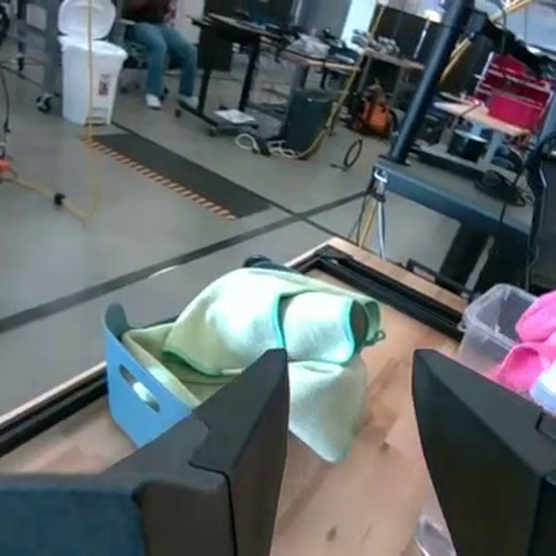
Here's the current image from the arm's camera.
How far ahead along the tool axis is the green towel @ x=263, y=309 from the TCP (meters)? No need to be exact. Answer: 0.36
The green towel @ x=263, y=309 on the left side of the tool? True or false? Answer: true
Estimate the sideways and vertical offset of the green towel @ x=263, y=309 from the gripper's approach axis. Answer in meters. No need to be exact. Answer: 0.05 to the left, 0.14 down
